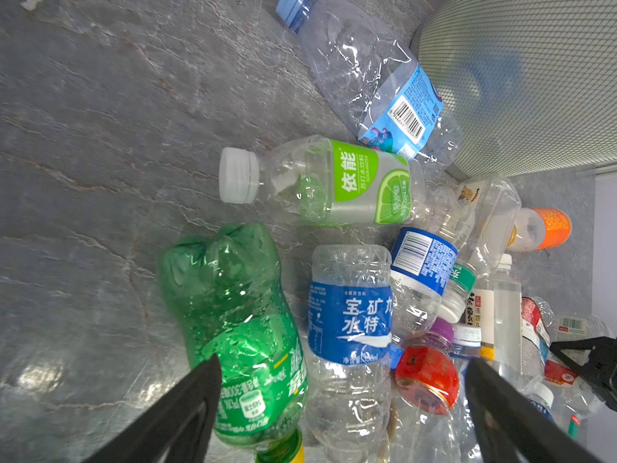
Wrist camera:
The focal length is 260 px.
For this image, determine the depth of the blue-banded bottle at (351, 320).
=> I'd estimate 169 millimeters.
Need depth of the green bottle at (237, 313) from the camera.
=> It's 140 millimeters away.
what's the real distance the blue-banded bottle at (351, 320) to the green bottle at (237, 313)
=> Estimated: 73 millimeters.
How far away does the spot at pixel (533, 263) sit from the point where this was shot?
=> Around 415 millimeters.
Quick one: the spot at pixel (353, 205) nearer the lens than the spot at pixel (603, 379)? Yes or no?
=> yes
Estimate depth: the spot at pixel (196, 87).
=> Somewhere near 194 millimeters.
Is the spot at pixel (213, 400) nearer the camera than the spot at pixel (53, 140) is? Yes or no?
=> yes
